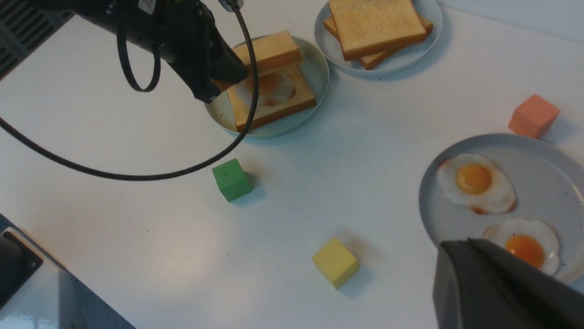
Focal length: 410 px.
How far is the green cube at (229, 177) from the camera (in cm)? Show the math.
Actual span ≈ 4.7 cm
Opposite edges: (223, 163), (239, 196)
Span in the image = √((239 − 223)² + (196 − 163)²) = 37 px
Distance from the camera = focal length × actual span ÷ span in the image = 410 × 4.7 ÷ 37 = 52.1 cm
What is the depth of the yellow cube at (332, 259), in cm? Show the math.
Actual span ≈ 4.3 cm
Opposite edges: (322, 248), (349, 277)
Span in the image = √((349 − 322)² + (277 − 248)²) = 40 px
Distance from the camera = focal length × actual span ÷ span in the image = 410 × 4.3 ÷ 40 = 44.1 cm
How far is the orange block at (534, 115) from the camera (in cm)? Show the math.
Actual span ≈ 4.6 cm
Opposite edges: (522, 134), (545, 100)
Span in the image = √((545 − 522)² + (134 − 100)²) = 41 px
Distance from the camera = focal length × actual span ÷ span in the image = 410 × 4.6 ÷ 41 = 46.0 cm
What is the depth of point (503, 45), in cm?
58.1
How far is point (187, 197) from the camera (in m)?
0.552
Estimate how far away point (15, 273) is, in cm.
51.6
